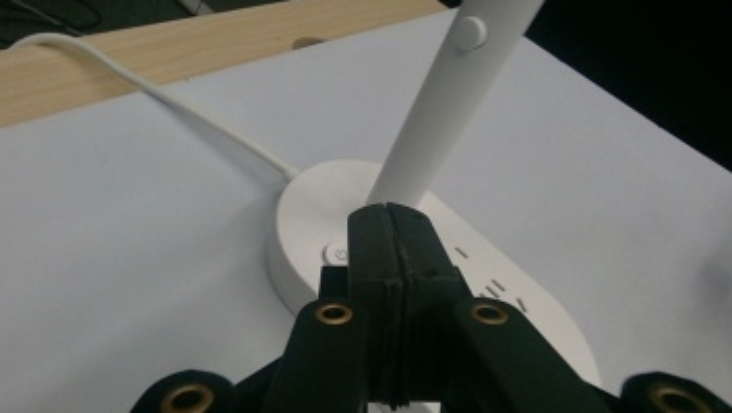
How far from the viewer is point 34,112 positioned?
0.873 ft

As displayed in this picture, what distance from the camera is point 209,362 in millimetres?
187

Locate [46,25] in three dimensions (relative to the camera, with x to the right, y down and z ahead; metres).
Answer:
(-0.953, -0.540, 1.290)

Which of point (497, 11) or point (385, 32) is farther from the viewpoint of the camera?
point (385, 32)

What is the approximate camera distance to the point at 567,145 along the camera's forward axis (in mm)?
399

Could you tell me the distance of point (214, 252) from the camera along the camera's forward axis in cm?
22.2

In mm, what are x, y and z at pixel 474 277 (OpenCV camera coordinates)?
(53, 35, 225)

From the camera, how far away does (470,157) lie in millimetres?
343

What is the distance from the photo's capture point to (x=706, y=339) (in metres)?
0.295

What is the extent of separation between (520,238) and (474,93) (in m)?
0.171

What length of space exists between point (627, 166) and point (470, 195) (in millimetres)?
187

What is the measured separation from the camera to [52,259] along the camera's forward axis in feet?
0.635

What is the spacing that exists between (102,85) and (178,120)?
0.074 metres

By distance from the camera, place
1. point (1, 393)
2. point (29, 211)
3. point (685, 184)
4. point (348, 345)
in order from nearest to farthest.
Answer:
point (348, 345) < point (1, 393) < point (29, 211) < point (685, 184)

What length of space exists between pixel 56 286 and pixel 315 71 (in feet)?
0.777

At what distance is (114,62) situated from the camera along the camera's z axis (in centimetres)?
29.2

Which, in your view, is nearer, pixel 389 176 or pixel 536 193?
pixel 389 176

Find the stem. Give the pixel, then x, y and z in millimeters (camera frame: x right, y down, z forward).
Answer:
[453,89], at (30, -39, 154)
